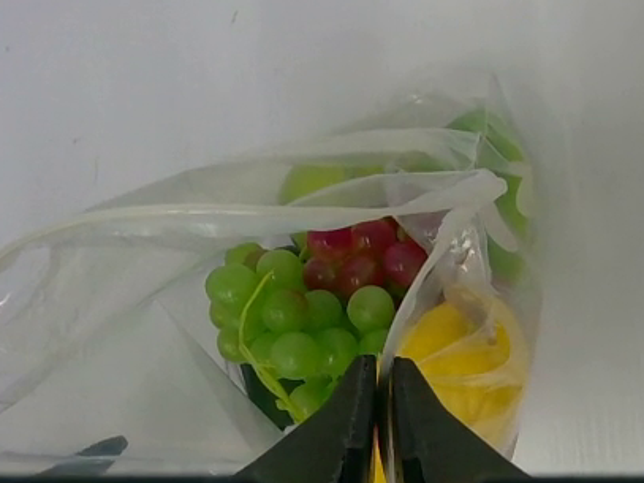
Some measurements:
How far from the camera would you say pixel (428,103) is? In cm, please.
34.1 cm
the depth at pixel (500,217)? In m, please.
0.298 m
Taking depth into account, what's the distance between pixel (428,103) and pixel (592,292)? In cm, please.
13.4 cm
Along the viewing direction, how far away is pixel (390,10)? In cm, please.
35.5 cm
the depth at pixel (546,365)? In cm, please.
30.3 cm
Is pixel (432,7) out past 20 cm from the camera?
Yes
